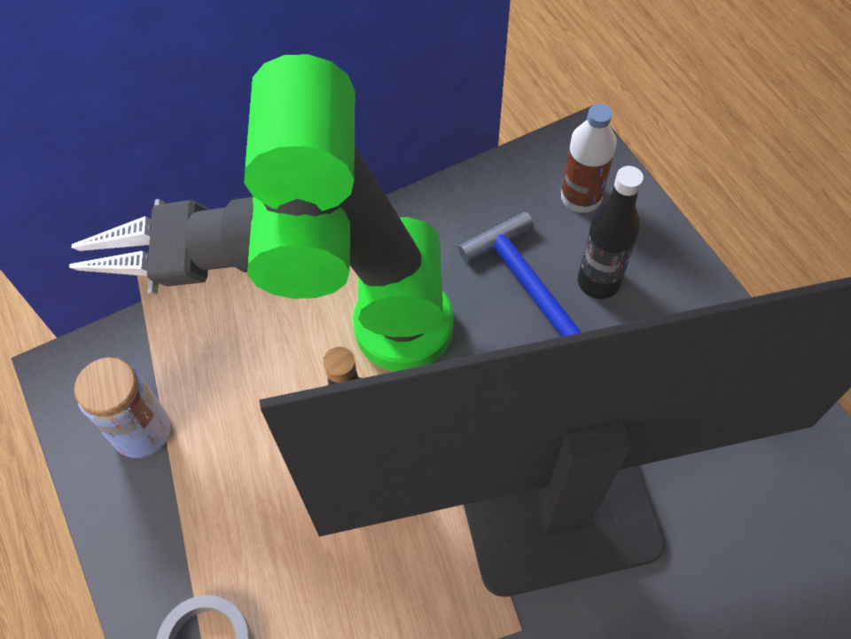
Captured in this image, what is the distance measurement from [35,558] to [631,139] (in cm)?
170.0

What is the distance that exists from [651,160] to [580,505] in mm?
1495

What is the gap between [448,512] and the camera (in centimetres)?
107.2

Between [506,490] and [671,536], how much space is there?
0.818 feet

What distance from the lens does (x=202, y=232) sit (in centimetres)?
91.6

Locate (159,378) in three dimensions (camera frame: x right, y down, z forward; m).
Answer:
(-0.350, 0.077, 1.165)

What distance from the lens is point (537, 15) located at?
251.4 centimetres

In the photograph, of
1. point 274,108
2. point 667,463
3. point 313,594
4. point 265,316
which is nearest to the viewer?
point 274,108

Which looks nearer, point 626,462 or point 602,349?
point 602,349

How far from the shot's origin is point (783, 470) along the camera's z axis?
1092 mm

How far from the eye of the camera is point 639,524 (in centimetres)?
105.1

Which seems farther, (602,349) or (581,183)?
(581,183)

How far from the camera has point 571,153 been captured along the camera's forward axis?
1.200m

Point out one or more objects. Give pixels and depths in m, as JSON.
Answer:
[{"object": "bottle", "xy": [589, 161], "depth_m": 1.182}]

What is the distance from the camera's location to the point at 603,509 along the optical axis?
1060 mm

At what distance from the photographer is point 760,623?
1.006 meters

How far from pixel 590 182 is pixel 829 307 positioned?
1.822ft

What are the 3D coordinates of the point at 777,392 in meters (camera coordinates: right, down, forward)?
(0.340, 0.071, 0.857)
